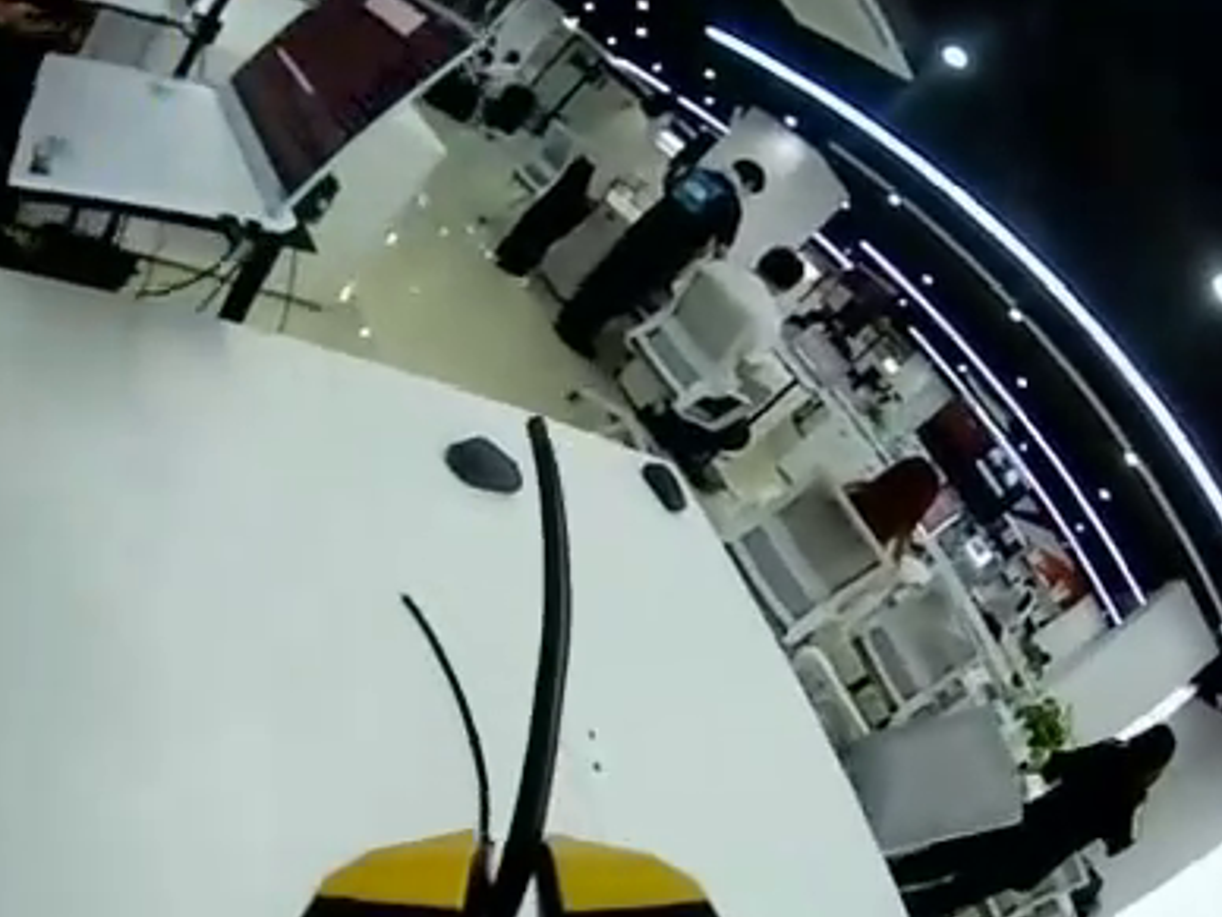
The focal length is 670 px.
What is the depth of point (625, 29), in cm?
443.0
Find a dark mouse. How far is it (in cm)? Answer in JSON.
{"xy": [477, 458], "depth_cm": 73.1}
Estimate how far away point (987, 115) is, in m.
2.315
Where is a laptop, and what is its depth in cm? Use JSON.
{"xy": [114, 137], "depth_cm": 42.6}
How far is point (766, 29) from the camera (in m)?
3.411
